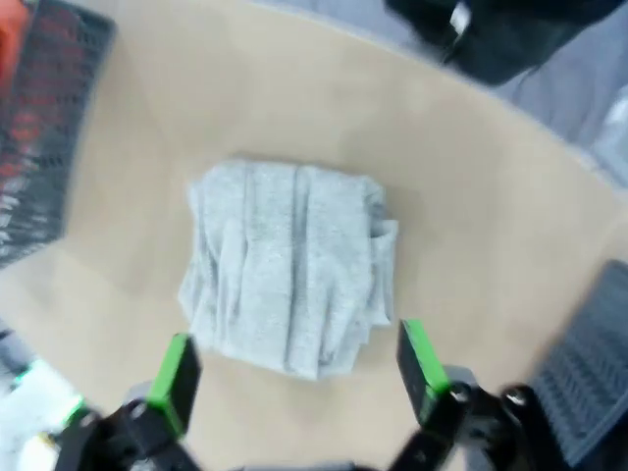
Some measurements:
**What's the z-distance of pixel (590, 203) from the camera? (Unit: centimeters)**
Approximately 25.1 cm

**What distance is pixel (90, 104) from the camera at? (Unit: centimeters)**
Approximately 32.0 cm

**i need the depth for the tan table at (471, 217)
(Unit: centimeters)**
Approximately 27.9 cm

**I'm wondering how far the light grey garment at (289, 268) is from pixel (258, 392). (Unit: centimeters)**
Approximately 18.7 cm

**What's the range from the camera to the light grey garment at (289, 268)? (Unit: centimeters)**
Approximately 26.4 cm

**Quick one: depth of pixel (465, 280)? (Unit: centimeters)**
Approximately 29.4 cm

